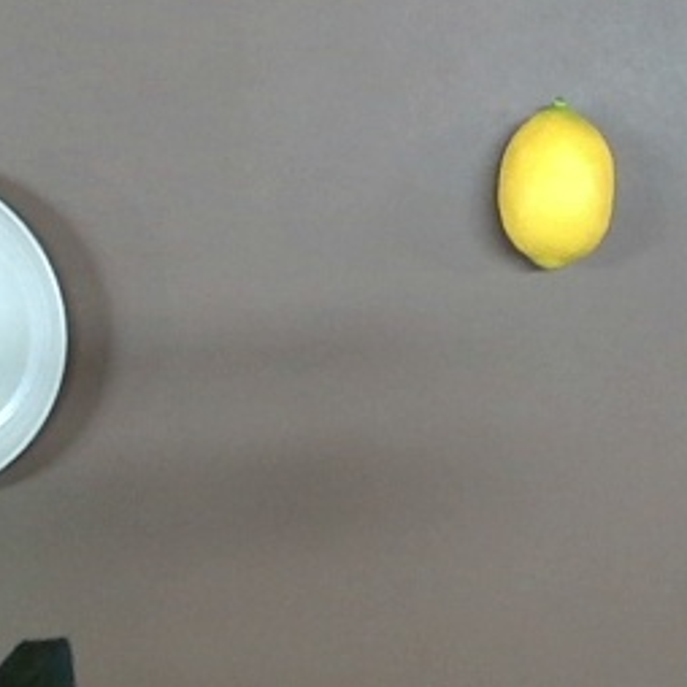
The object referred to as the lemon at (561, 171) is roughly 3.6 in long.
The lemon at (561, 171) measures 2.4 in across.
